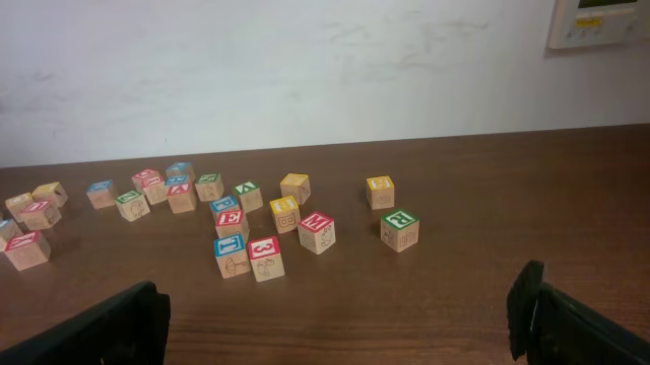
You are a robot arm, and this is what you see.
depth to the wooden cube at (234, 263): 34 cm
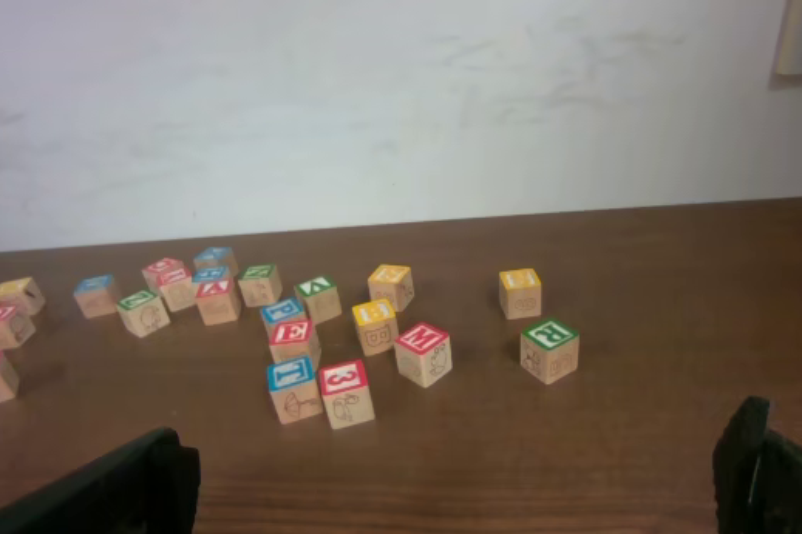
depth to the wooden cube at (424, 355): 35 cm
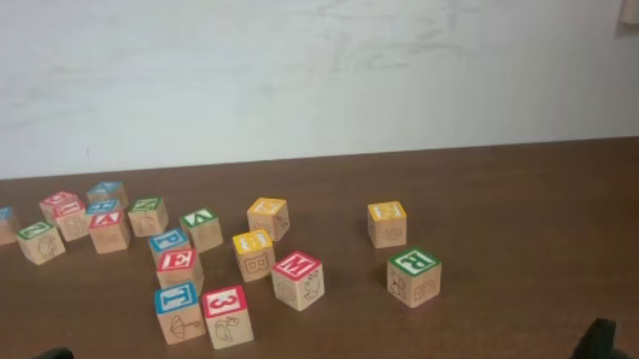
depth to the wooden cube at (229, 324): 33 cm
